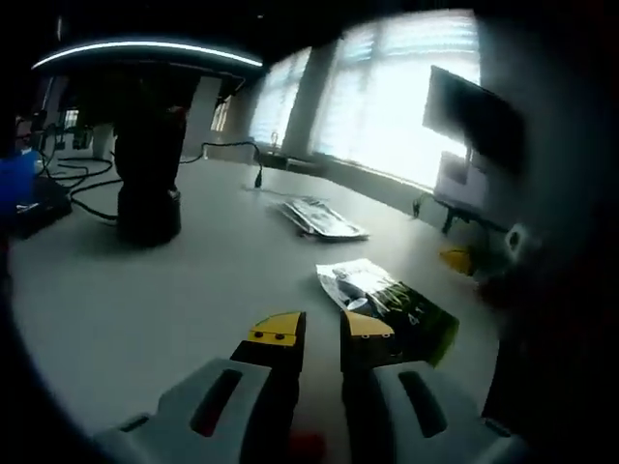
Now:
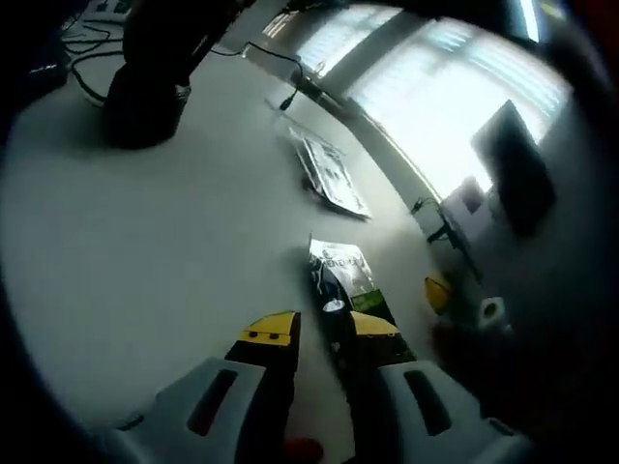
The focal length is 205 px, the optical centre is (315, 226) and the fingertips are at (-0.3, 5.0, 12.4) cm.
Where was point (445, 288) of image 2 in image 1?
[464, 252]
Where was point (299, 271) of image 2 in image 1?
[313, 291]
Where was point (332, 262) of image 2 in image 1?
[343, 275]
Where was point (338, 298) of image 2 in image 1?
[360, 297]
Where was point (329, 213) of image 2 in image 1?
[330, 245]
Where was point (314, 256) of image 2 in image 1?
[324, 275]
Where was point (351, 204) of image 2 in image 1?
[346, 231]
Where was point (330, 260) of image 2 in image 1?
[341, 274]
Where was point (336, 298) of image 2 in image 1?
[357, 297]
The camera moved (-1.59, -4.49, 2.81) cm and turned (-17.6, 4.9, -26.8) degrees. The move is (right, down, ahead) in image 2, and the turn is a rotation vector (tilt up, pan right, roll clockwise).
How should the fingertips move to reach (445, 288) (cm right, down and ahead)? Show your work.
In image 1: (464, 252)
Lens distortion: too large to triangulate
Depth ≈ 27.0 cm
Right of the camera ≈ 20.8 cm
Down from the camera ≈ 9.9 cm
Offset = (right, down, depth) - fingertips = (20.8, 9.9, 27.0) - (-0.3, 5.0, 12.4) = (21.1, 4.9, 14.6) cm
Between the fingers? no
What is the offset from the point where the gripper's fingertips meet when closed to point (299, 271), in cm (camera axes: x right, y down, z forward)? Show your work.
In image 1: (313, 291)
Lens distortion: small
Without the rotation = (313, 291) rotated by (17.6, -4.9, 26.8) degrees = (282, 217)
Disparity in y = 217 - 271 = -54 px
Pixels from centre = 217 - 226 = -9 px
Depth = (focal length × move down - pixels from centre × move ahead) / disparity = (205 × (-4.49) - (-9) × 2.81) / (-54) = (-920.45 - (-25.29)) / (-54) = -895.16 / (-54) = 16.6 cm
Right of the camera = (x - centre x) × depth / focal length = (299 - 315) × 16.6 / 205 = -1.3 cm
Down from the camera = (y - centre y) × depth / focal length = (271 - 226) × 16.6 / 205 = 3.6 cm
Offset = (right, down, depth) - fingertips = (-1.3, 3.6, 16.6) - (-0.3, 5.0, 12.4) = (-1.0, -1.4, 4.2) cm
Between the fingers? no
